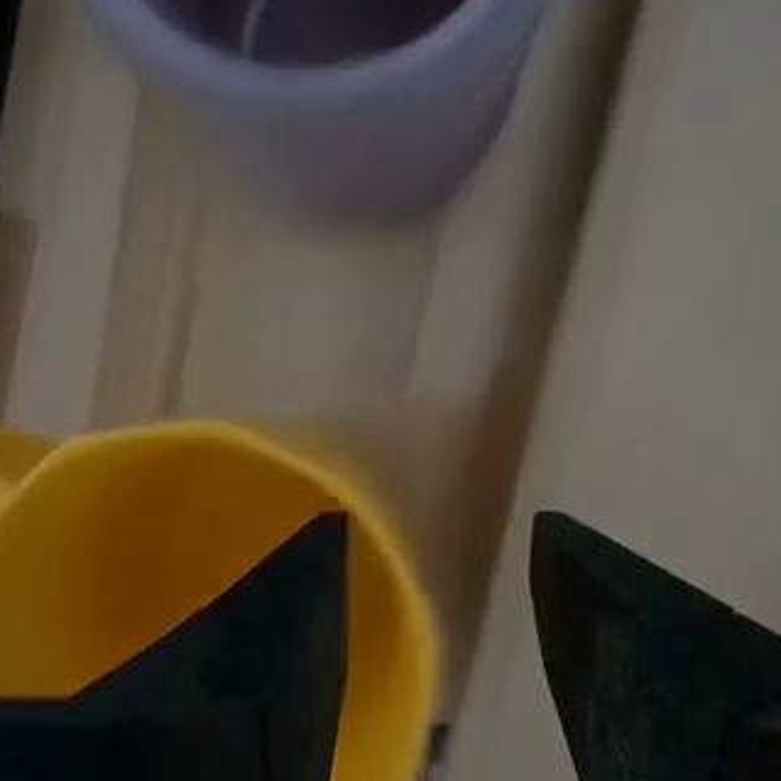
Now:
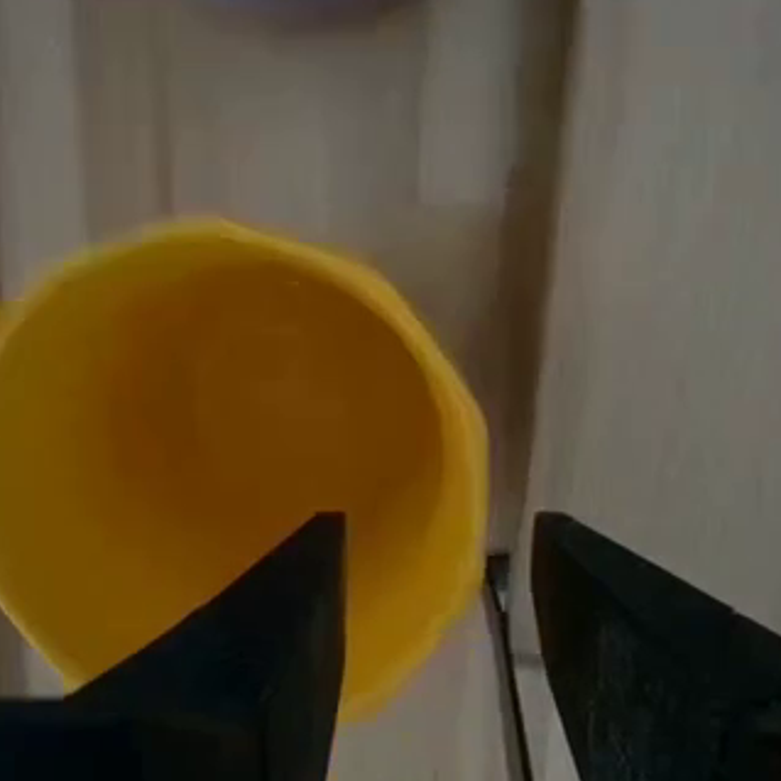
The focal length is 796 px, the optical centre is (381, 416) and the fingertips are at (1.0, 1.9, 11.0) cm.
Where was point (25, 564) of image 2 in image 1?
out of view
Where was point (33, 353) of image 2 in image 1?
[36, 505]
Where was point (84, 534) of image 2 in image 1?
[53, 660]
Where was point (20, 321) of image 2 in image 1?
[34, 477]
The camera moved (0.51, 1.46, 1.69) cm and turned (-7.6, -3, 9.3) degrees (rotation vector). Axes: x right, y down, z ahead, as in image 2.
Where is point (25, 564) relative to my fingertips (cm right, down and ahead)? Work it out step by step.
Match in image 1: out of view, so can't triangulate
Depth by eye ≈ 13.1 cm
Right of the camera = (x - centre x) * depth / focal length = (25 - 381) * 13.1 / 796 = -5.9 cm
Down from the camera = (y - centre y) * depth / focal length = (564 - 416) * 13.1 / 796 = 2.4 cm
Offset = (right, down, depth) - fingertips = (-5.9, 2.4, 13.1) - (1.0, 1.9, 11.0) = (-6.9, 0.5, 2.1) cm
Would closing now pinch that exact spot? no
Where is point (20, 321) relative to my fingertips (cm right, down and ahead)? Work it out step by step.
Match in image 1: (34, 477)
Lens distortion: small
Without the rotation = (34, 477) rotated by (7.6, 3, -9.3) degrees = (90, 422)
Disparity in y = 422 - 321 = 101 px
Pixels from centre = 422 - 416 = 6 px
Depth = (focal length * move down - pixels from centre * move ahead) / disparity = (796 * 1.46 - 6 * 1.69) / 101 = (1162.16 - 10.14) / 101 = 1152.02 / 101 = 11.4 cm
Right of the camera = (x - centre x) * depth / focal length = (20 - 381) * 11.4 / 796 = -5.2 cm
Down from the camera = (y - centre y) * depth / focal length = (321 - 416) * 11.4 / 796 = -1.4 cm
Offset = (right, down, depth) - fingertips = (-5.2, -1.4, 11.4) - (1.0, 1.9, 11.0) = (-6.2, -3.3, 0.4) cm
Would closing now pinch that exact spot? no
